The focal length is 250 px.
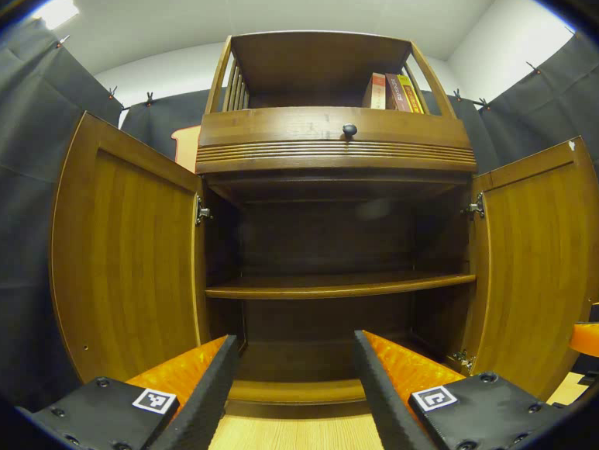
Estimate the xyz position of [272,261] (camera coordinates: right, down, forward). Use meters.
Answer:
(-0.082, 0.125, 0.744)

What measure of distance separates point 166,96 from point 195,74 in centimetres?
85.7

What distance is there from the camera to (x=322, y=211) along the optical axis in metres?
0.776

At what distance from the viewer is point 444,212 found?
55.2 centimetres

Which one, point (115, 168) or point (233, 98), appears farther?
point (233, 98)

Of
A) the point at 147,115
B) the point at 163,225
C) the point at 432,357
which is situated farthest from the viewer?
the point at 147,115

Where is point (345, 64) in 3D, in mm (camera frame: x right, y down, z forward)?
(171, -646, 699)

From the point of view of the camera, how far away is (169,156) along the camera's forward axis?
0.936 metres

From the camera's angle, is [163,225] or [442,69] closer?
[163,225]

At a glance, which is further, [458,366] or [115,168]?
[458,366]

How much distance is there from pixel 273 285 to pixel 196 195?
24.5cm

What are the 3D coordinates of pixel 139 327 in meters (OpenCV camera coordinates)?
(-0.179, 0.131, 0.215)

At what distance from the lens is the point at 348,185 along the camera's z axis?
1.737ft

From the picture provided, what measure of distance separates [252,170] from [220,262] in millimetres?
246

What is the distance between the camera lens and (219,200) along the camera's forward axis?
0.528 metres

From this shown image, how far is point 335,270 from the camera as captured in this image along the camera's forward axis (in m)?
0.760

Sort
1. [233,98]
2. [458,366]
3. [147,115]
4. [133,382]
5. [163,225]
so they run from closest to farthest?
1. [133,382]
2. [163,225]
3. [458,366]
4. [233,98]
5. [147,115]

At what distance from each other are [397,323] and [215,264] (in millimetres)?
651

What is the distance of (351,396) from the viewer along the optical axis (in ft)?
1.279

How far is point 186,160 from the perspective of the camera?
918 millimetres

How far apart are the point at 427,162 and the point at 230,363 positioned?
462mm

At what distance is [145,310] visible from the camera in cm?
23.3

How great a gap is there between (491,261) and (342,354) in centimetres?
54.9
